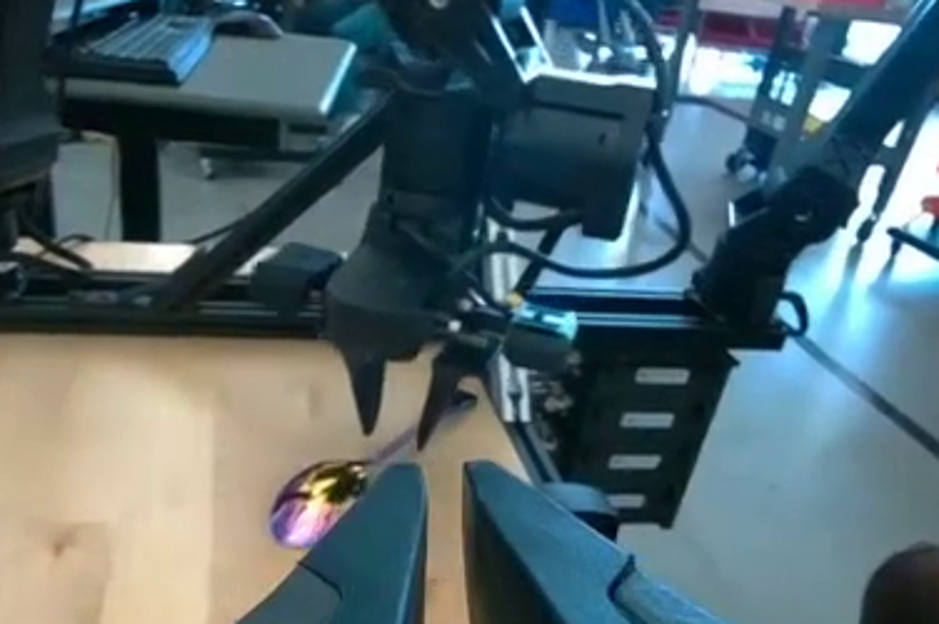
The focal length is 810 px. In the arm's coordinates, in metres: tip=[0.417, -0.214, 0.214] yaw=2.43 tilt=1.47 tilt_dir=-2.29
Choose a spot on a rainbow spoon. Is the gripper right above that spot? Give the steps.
Rainbow spoon: at (313, 500)
Where the gripper would land: below the picture
Error right in the picture ≈ -0.030 m
Error up in the picture ≈ 0.270 m
Picture right, in the arm's axes = (cos(yaw), sin(yaw)) = (cos(2.43), sin(2.43)) = (-0.757, 0.653)
Picture up, in the arm's axes = (-sin(yaw), cos(yaw)) = (-0.653, -0.757)
Move = error right * picture right + error up * picture up = -0.030 * (-0.757, 0.653) + 0.270 * (-0.653, -0.757) = (-0.154, -0.224) m
Target = tip + move = (0.417, -0.214) + (-0.154, -0.224) = (0.263, -0.438) m
Length of the move = sqrt((-0.154)^2 + (-0.224)^2) = 0.272 m
Lined up (within 0.02 m)? 0.272 >= 0.02, so no
